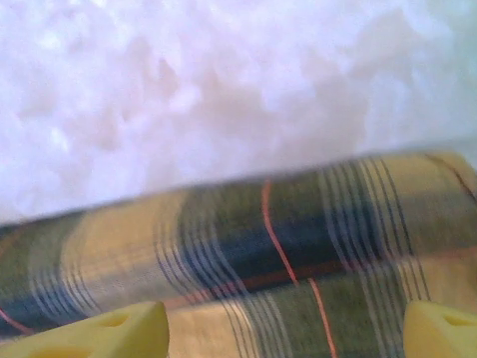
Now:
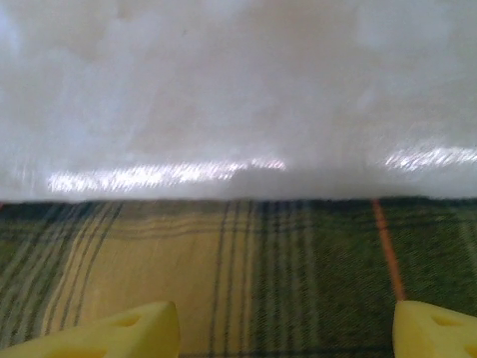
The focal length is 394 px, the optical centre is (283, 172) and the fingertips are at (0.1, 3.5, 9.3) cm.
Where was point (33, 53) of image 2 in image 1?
[76, 151]
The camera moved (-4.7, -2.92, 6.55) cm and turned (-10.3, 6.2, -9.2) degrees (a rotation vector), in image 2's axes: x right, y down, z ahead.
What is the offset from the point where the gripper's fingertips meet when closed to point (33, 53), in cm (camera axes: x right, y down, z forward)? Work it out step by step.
Match in image 1: (76, 151)
Lens distortion: small
With the camera's turn undone = (76, 151) rotated by (10.3, -6.2, 9.2) degrees = (22, 34)
Disparity in y = 34 − 53 = -19 px
Pixels from centre = 34 − 172 = -138 px
Depth = (focal length × move down − pixels from centre × move ahead) / disparity = (394 × (-2.92) − (-138) × 6.55) / (-19) = (-1150.48 − (-903.9)) / (-19) = -246.58 / (-19) = 13.0 cm
Right of the camera = (x − centre x) × depth / focal length = (33 − 283) × 13.0 / 394 = -8.2 cm
Down from the camera = (y − centre y) × depth / focal length = (53 − 172) × 13.0 / 394 = -3.9 cm
From the fingertips = (right, down, depth) − fingertips = (-8.2, -3.9, 13.0) − (0.1, 3.5, 9.3) = (-8.3, -7.4, 3.7) cm
Would closing now pinch that exact spot? no
